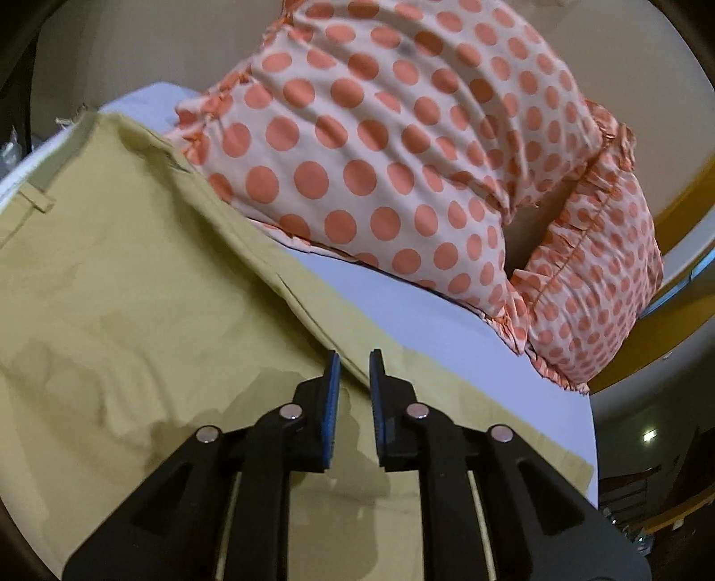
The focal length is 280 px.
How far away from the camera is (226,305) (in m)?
0.157

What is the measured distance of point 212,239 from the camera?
0.163m

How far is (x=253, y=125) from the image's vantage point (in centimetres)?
17.7

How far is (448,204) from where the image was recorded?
9.65 inches

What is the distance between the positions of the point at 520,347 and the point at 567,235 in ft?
0.671

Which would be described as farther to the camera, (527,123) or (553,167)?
(553,167)

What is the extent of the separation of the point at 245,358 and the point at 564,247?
1.523 ft

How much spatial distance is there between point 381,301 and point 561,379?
0.459 m

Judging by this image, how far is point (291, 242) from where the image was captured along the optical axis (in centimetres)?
21.9

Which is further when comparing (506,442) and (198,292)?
(198,292)

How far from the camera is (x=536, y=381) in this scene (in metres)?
0.358

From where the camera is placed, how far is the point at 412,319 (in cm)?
25.1

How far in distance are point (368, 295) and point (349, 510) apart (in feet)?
0.553

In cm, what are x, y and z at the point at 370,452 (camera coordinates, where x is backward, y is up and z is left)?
(-15.3, -10.1, -0.8)

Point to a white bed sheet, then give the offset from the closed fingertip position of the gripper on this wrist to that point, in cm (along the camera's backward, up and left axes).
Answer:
(402, 308), offset (-12.1, 2.1, -4.2)

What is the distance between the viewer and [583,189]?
1.041 ft

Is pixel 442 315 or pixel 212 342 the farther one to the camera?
pixel 442 315

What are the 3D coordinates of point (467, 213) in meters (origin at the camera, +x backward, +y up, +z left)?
(-0.262, 0.083, -0.115)
